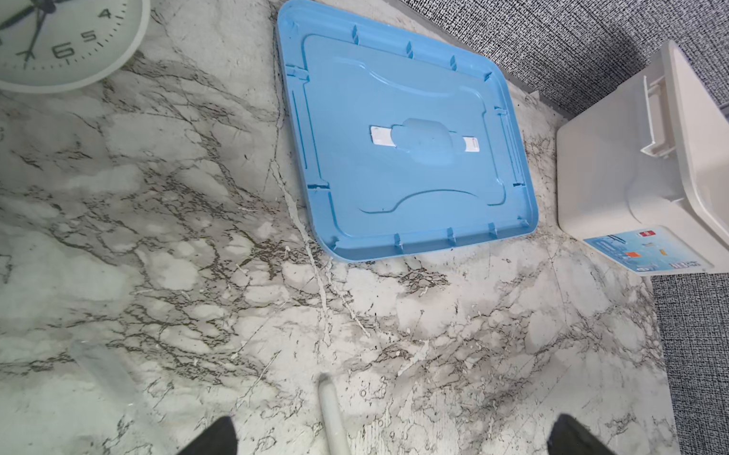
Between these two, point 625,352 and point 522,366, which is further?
point 625,352

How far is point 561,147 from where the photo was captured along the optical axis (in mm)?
512

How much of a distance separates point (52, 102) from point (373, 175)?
0.236m

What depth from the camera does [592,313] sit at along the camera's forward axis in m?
0.472

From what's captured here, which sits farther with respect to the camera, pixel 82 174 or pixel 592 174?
pixel 592 174

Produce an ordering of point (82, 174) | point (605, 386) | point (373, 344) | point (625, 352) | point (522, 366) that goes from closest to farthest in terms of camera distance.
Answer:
point (82, 174)
point (373, 344)
point (522, 366)
point (605, 386)
point (625, 352)

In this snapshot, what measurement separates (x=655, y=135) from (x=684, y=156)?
0.043 m

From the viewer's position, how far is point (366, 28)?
0.370 metres

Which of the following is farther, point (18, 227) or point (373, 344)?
point (373, 344)

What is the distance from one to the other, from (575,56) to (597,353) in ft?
1.472

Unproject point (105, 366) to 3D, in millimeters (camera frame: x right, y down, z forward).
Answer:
(-159, 81, 206)

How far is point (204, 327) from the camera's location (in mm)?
235

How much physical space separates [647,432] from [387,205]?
57.7 cm

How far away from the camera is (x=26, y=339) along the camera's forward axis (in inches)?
7.69

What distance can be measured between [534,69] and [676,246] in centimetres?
33.9

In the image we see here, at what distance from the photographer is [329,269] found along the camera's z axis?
0.951ft

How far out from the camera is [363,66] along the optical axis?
1.185 ft

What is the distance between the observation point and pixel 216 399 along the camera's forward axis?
22.6 centimetres

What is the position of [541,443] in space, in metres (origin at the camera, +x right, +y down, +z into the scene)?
(0.216, 0.247, 0.355)

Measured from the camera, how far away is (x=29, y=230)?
210 mm

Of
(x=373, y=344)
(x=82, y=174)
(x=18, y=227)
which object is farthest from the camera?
(x=373, y=344)

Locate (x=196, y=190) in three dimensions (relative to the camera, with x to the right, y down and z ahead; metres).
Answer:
(-0.126, -0.025, 0.257)

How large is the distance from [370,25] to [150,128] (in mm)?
246
